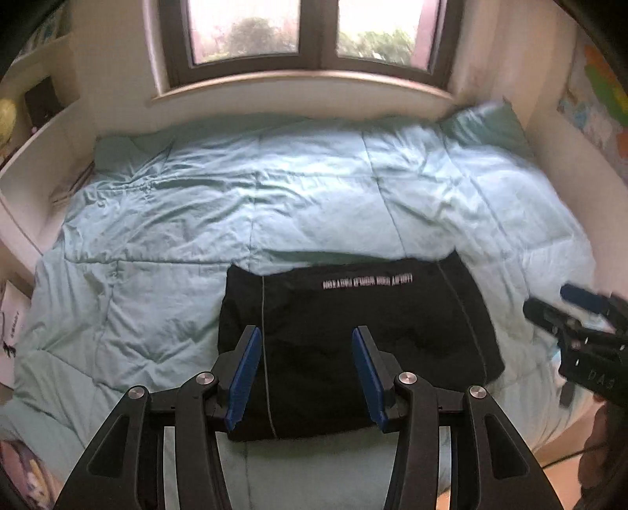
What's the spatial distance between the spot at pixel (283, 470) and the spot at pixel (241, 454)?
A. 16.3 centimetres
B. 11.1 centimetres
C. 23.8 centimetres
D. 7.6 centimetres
D
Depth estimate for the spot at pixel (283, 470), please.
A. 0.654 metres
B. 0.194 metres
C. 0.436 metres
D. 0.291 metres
D
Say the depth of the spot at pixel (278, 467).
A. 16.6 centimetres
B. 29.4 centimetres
B
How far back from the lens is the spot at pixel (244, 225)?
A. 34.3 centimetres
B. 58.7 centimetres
B
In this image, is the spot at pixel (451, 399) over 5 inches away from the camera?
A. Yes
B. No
B
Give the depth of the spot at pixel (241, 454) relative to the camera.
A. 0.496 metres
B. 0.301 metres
B
